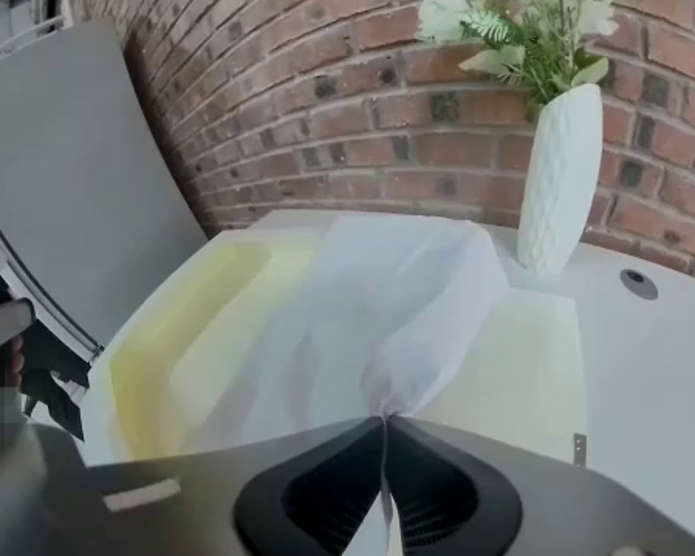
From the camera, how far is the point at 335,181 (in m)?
0.46

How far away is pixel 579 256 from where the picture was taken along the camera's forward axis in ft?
0.74

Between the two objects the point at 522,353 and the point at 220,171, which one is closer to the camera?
the point at 522,353

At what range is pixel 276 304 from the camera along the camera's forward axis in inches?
11.67

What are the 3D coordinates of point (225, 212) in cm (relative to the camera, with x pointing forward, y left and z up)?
(76.7, 41.2, 22.2)

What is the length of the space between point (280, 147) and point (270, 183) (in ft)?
0.36

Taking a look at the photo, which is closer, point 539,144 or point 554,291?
point 539,144

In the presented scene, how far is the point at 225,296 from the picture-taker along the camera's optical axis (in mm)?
357

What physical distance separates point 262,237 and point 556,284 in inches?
16.15

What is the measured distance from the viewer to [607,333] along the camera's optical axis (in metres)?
0.14

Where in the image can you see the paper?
(375,298)

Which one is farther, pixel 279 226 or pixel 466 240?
pixel 279 226

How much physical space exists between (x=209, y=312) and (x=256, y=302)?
0.09m

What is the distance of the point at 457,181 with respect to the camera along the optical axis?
328mm

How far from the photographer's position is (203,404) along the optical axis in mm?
209

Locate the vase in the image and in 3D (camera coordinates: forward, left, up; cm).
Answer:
[561, 177], at (15.6, -18.9, 10.1)

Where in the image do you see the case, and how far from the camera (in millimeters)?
[191,346], 286 millimeters

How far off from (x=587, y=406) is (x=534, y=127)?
1.057 ft

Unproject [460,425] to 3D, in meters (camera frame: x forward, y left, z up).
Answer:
(0.137, -0.080, -0.108)

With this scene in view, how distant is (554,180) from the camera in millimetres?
161
